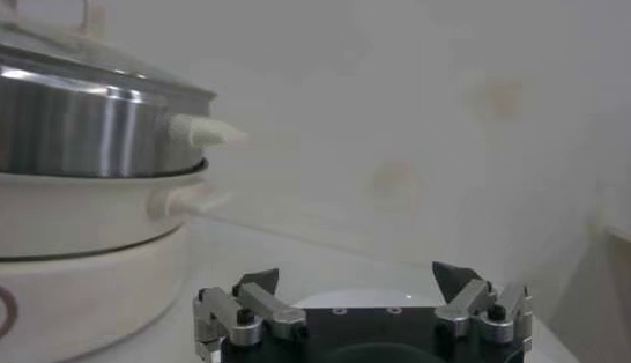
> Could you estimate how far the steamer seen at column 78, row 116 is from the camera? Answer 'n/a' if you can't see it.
9.9 in, roughly.
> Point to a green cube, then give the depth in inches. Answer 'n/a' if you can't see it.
n/a
